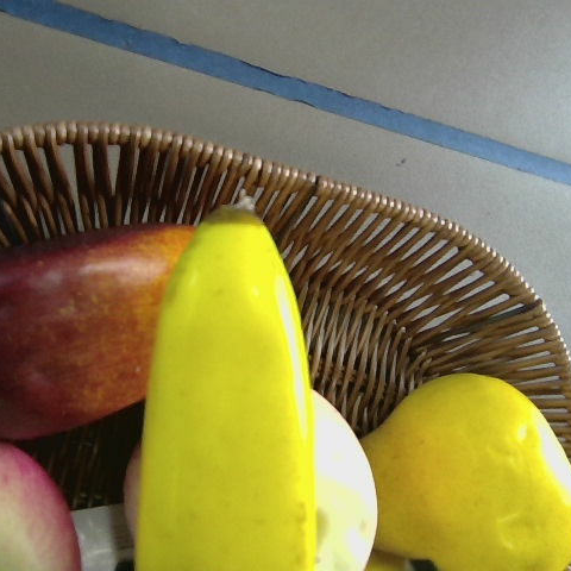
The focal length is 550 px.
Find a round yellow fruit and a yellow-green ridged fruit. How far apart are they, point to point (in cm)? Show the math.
Round yellow fruit: pixel (479, 490), depth ≈ 18.2 cm
Yellow-green ridged fruit: pixel (228, 463), depth ≈ 10.6 cm
Offset across the image ≈ 9.0 cm
Depth offset = 18.2 − 10.6 = 7.6 cm
Total distance = √(offset across the image² + depth offset²) = √(9.0² + 7.6²) = 11.8 cm
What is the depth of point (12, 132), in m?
0.16
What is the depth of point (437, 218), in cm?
20.1
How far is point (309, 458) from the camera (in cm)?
11.3
